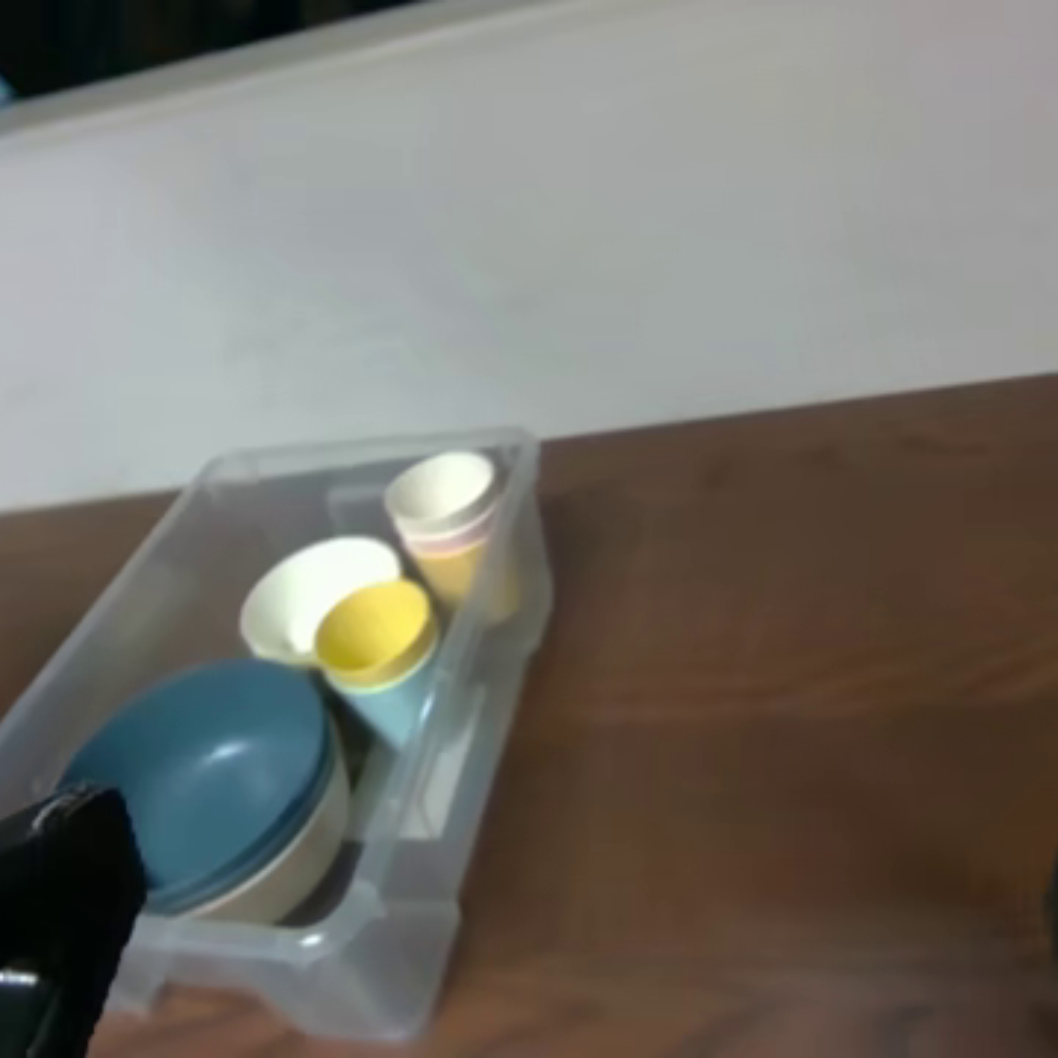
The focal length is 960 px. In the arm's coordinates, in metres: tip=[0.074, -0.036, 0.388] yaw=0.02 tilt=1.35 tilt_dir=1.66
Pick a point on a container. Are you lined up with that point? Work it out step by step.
Container: pixel (342, 968)
Where the gripper would land if it went straight down: below the image
Error right in the image ≈ -0.185 m
Error up in the image ≈ 0.154 m
Image right, in the arm's axes = (cos(yaw), sin(yaw)) = (cos(0.02), sin(0.02)) = (1.000, 0.020)
Image up, in the arm's axes = (-sin(yaw), cos(yaw)) = (-0.020, 1.000)
Move = error right × image right + error up × image up = -0.185 × (1.000, 0.020) + 0.154 × (-0.020, 1.000) = (-0.188, 0.150) m
Target = tip + move = (0.074, -0.036) + (-0.188, 0.150) = (-0.114, 0.114) m
Distance to move = √((-0.188)² + 0.150²) = 0.241 m
Lined up (within 0.02 m)? 0.241 ≥ 0.02, so no
